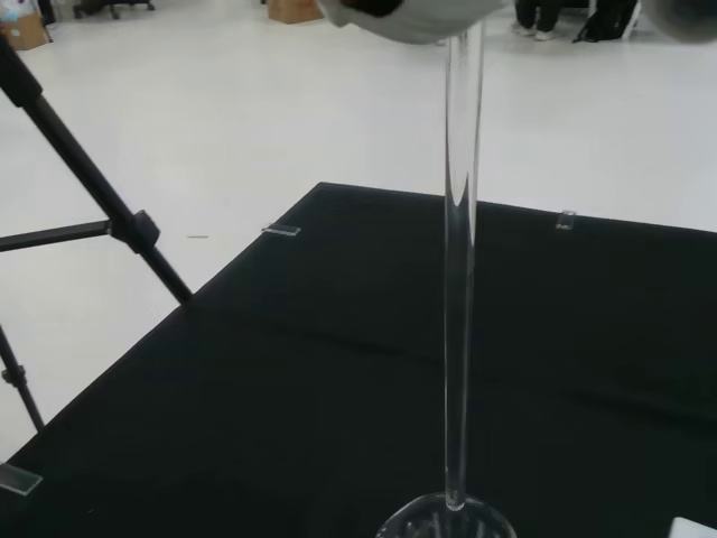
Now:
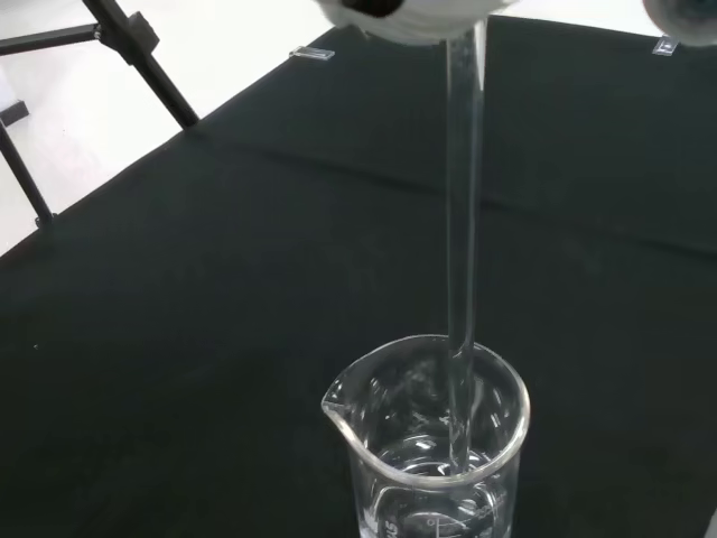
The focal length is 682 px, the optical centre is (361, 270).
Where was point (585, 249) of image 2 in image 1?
[528, 400]
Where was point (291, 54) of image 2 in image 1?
[263, 230]
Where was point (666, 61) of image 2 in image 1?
[568, 233]
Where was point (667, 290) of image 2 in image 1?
[593, 433]
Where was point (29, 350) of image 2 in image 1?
[82, 519]
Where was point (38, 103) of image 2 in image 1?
out of view
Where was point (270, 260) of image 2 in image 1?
[277, 423]
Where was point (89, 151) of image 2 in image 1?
[29, 294]
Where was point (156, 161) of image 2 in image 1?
[162, 336]
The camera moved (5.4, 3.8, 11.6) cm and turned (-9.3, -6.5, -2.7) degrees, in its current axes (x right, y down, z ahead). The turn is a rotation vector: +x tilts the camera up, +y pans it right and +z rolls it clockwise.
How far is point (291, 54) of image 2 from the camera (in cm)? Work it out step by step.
In image 1: (263, 230)
Lens distortion: small
With the camera's turn undone = (263, 230) rotated by (9.3, 6.5, 2.7) degrees = (344, 115)
Shift in y = 115 - 54 = 61 px
Pixels from centre = 115 - 270 = -155 px
Depth = (focal length * move down - pixels from centre * move ahead) / shift = (682 * 3.8 - (-155) * 11.6) / 61 = (2591.6 - (-1798)) / 61 = 4389.6 / 61 = 72.0 cm
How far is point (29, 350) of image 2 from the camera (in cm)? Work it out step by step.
In image 1: (82, 519)
Lens distortion: small
With the camera's turn undone = (82, 519) rotated by (9.3, 6.5, 2.7) degrees = (170, 382)
Shift in x = 170 - 29 = 141 px
Pixels from centre = 170 - 361 = -191 px
Depth = (focal length * move right - pixels from centre * move ahead) / shift = (682 * 5.4 - (-191) * 11.6) / 141 = (3682.8 - (-2215.6)) / 141 = 5898.4 / 141 = 41.8 cm
